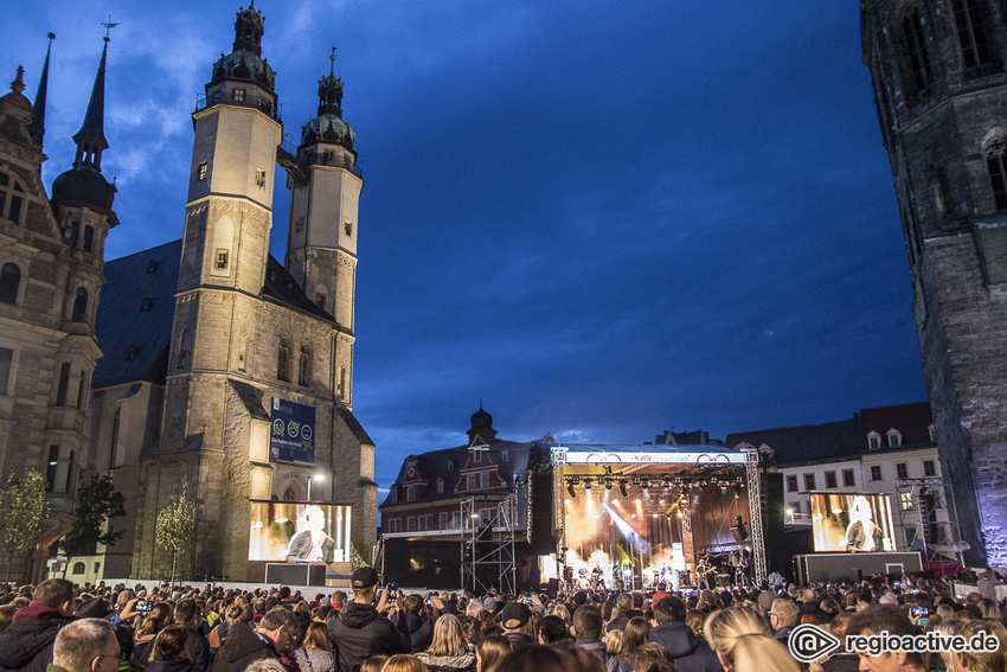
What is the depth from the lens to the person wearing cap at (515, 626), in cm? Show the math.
Edges: (512, 602), (523, 647)
True size parallel to the image plane ≈ 33.5 cm
Size in pixels = sqrt((523 - 512)^2 + (647 - 602)^2) = 46 px
Focal length ≈ 710 px
Distance = focal length * true size / size in pixels = 710 * 33.5 / 46 = 517.1 cm
